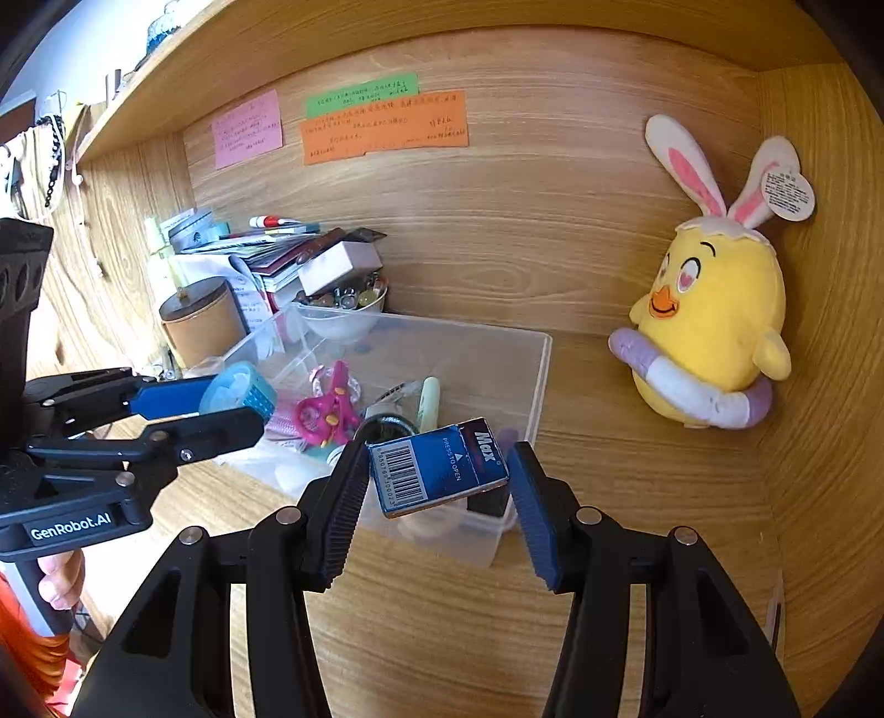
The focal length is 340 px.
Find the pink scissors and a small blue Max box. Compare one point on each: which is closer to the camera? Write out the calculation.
Pink scissors: at (332, 407), depth ≈ 26.3 cm
Small blue Max box: at (428, 469), depth ≈ 11.6 cm
Compare the depths: 11.6 < 26.3
Closer: small blue Max box
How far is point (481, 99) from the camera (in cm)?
25.8
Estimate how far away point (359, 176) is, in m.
0.348
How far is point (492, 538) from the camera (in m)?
0.151
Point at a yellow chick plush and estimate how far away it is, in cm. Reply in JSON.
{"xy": [704, 340], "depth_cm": 18.5}
